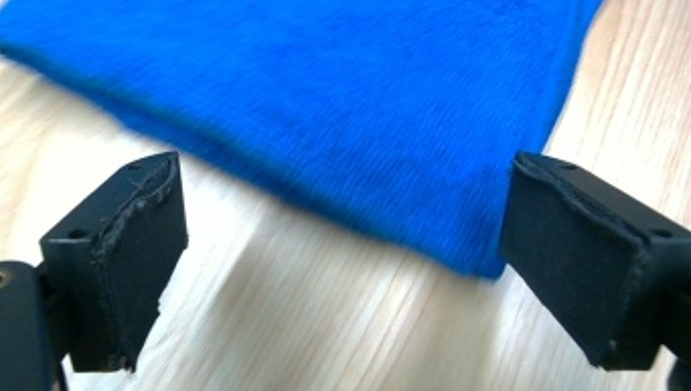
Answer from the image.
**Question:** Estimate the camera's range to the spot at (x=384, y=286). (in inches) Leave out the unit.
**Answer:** 4

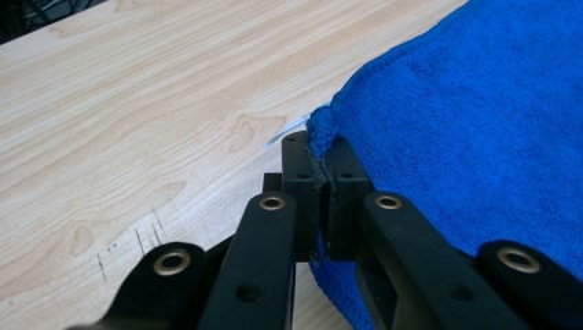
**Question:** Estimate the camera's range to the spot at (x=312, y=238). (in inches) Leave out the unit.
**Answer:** 3

